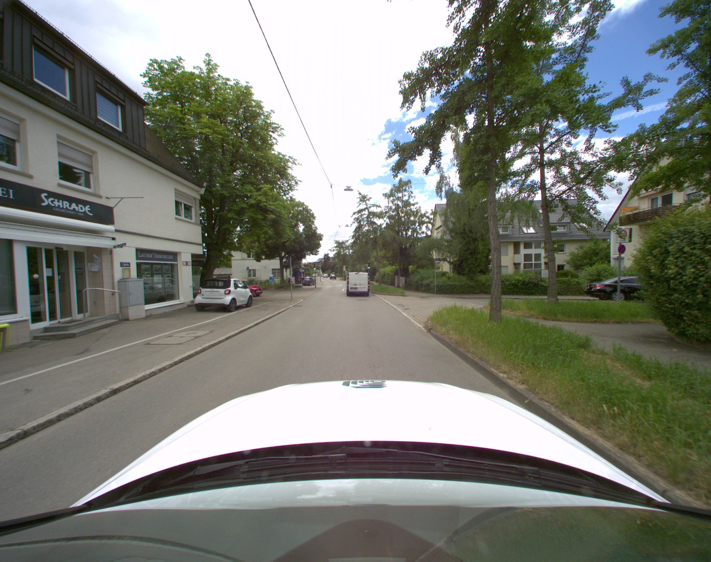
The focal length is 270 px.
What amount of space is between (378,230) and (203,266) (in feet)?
54.8

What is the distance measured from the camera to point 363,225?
28.6 meters

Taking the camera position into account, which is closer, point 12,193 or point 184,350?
point 184,350

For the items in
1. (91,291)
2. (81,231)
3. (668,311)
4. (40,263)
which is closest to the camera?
(668,311)

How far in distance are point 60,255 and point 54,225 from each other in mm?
1929

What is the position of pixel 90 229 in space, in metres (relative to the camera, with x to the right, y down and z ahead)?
(-8.50, -1.56, 8.40)

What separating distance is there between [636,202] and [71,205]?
40.1 m

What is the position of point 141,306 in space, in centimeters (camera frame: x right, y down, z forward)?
(-841, 102, 1023)

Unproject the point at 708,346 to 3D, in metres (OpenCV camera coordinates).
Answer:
(6.60, 1.25, 5.05)

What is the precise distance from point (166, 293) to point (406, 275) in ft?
81.3

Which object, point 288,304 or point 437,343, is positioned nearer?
point 437,343

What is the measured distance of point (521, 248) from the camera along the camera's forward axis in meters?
34.9

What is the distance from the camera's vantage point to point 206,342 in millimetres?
6413

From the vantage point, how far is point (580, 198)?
8437 mm

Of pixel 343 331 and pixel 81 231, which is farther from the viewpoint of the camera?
pixel 81 231

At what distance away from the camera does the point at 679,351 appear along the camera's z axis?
4.98 metres

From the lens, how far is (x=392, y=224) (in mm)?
34830

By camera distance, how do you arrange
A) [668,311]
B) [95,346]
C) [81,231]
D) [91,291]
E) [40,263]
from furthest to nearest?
[91,291]
[81,231]
[40,263]
[95,346]
[668,311]

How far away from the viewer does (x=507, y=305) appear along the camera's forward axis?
36.8 feet

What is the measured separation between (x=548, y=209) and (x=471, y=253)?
942 centimetres

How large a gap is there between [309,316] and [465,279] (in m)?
15.1

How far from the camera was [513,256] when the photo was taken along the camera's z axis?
115 feet

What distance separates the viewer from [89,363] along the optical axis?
198 inches
